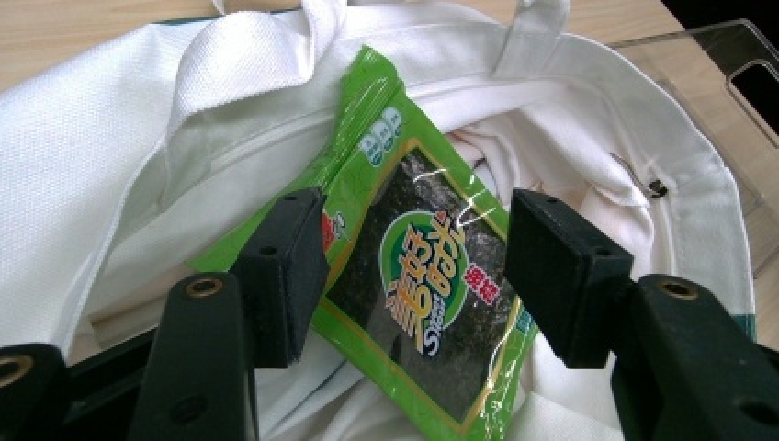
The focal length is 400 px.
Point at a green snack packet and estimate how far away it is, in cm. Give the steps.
Pixel: (419, 315)
Endpoints: (321, 154), (512, 401)
Apparent size = sqrt((512 - 321)^2 + (401 - 154)^2) = 312 px
Actual size: about 12.8 cm
Depth = focal length * actual size / apparent size = 400 * 12.8 / 312 = 16.4 cm
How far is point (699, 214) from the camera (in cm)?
19.3
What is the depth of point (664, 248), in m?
0.202
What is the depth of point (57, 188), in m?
0.115
